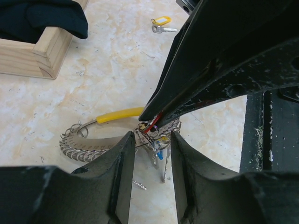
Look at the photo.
Input: Could you estimate how far the yellow tag at pixel x=161, y=21 is from the fingertips of the gripper? Use centimeters. No need to be exact.
Output: about 32 centimetres
